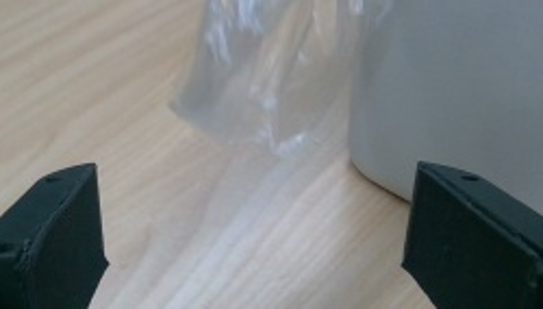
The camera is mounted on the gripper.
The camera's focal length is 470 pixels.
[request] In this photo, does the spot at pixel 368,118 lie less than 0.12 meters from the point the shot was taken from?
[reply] no
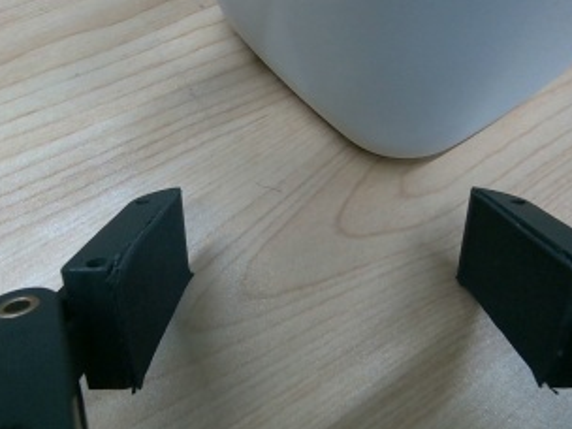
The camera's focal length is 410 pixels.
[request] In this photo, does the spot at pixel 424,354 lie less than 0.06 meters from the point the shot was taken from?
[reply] no
